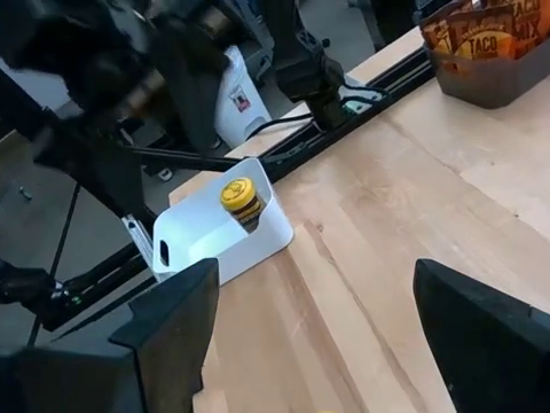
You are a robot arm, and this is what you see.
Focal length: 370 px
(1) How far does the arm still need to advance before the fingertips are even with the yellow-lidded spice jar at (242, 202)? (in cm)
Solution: Approximately 34.3 cm.
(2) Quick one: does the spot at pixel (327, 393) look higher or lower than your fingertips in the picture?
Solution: Lower.
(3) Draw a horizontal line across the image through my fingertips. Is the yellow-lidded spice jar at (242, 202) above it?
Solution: Yes.
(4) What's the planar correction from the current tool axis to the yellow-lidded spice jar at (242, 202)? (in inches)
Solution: 2.3 in left and 4.0 in down.
